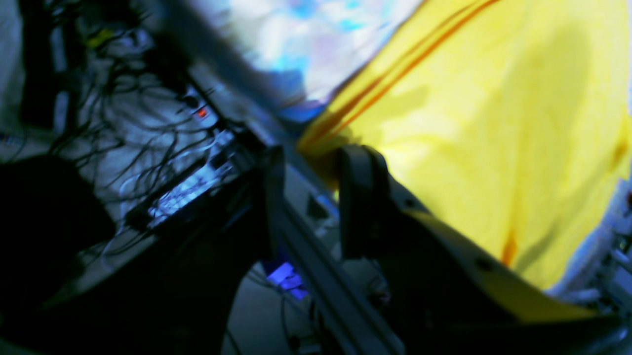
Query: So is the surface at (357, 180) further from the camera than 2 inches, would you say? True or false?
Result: true
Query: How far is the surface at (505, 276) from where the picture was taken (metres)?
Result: 0.057 metres or so.
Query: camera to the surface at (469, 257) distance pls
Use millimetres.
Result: It's 62 millimetres away.
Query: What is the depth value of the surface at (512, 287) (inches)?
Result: The camera is 2.1 inches from the surface at (512, 287).
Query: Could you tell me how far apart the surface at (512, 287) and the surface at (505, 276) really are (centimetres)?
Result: It comes to 0.3 centimetres.
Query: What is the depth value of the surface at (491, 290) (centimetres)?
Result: The camera is 5.2 centimetres from the surface at (491, 290).
